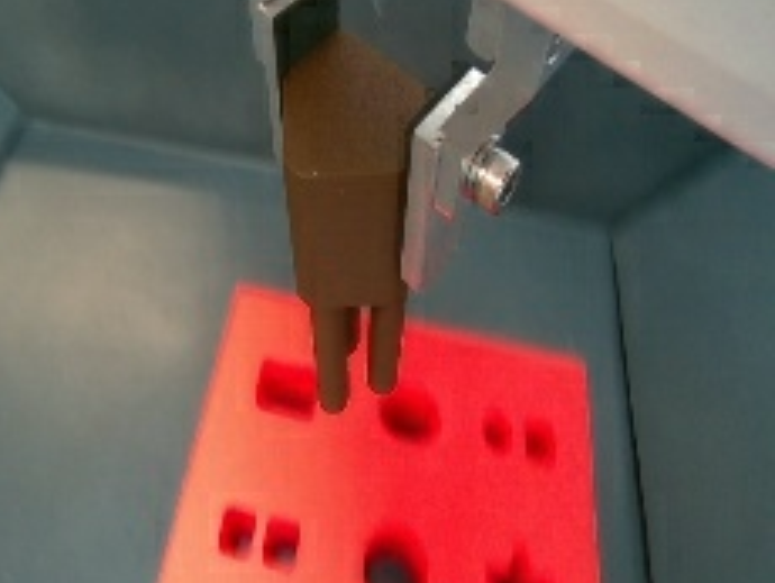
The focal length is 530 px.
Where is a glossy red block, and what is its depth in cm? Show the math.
Position in the image: (419, 561)
Endpoints: (176, 512), (594, 512)
Apparent span = 594 − 176 = 418 px
Physical span ≈ 23.2 cm
Distance from the camera = focal length × physical span ÷ apparent span = 530 × 23.2 ÷ 418 = 29.4 cm
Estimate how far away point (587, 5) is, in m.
0.067
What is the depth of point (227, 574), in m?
0.274
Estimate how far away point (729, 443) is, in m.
0.306
